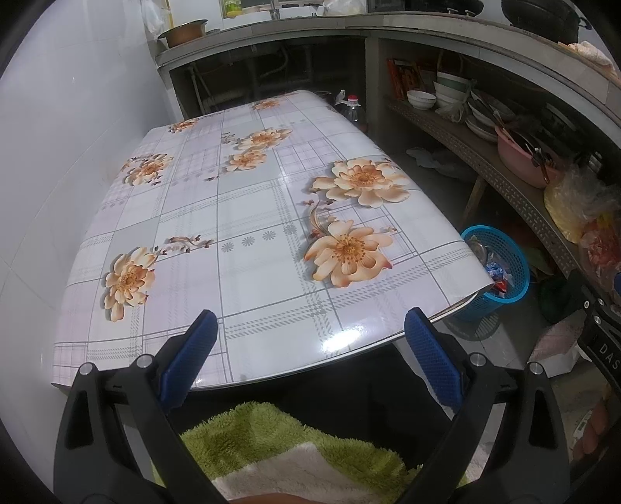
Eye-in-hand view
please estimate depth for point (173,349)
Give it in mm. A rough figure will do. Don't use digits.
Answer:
Seventy-two millimetres.
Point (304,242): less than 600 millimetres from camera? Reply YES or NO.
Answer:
YES.
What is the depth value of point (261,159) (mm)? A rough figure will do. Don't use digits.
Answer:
Three hundred eighty-one millimetres.
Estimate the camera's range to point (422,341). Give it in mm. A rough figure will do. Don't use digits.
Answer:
Eighty-seven millimetres.
